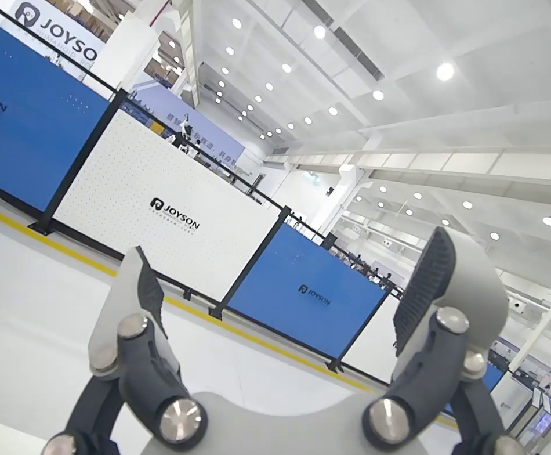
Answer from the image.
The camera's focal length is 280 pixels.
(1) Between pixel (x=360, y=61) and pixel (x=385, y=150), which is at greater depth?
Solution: pixel (x=385, y=150)
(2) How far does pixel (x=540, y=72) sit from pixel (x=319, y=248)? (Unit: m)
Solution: 4.63 metres
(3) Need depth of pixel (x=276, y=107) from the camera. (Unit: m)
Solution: 8.14 metres
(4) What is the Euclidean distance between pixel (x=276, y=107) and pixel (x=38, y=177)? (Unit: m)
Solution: 7.05 metres
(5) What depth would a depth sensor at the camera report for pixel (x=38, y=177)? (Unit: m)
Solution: 2.00 metres
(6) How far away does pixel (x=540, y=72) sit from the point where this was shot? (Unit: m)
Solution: 3.73 metres
